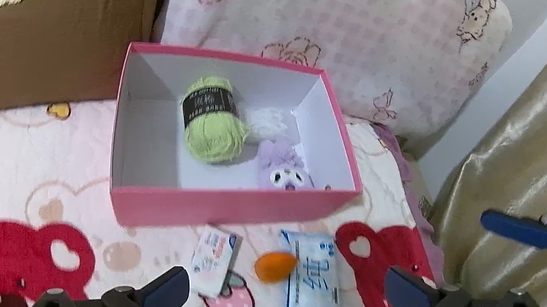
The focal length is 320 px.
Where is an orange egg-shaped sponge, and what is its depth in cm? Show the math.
Pixel: (274, 268)
Edge pixels: (253, 267), (294, 267)
Size in pixels = 294 - 253 = 41 px
Physical size ≈ 5.1 cm
Distance = focal length · physical size / size in pixels = 320 · 5.1 / 41 = 39.8 cm
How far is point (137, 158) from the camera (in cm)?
38.9
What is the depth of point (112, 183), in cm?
25.7
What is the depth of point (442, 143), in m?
0.978
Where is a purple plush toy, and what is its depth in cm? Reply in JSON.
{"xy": [283, 173], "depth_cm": 42.9}
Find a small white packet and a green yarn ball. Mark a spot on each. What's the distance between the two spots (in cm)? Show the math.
Small white packet: at (216, 260), depth ≈ 36.7 cm
Green yarn ball: at (211, 125), depth ≈ 37.9 cm
Gap in the image plane ≈ 16.6 cm
Depth gap = 37.9 - 36.7 = 1.2 cm
Total distance = √(gap in the image plane² + depth gap²) = √(16.6² + 1.2²) = 16.6 cm
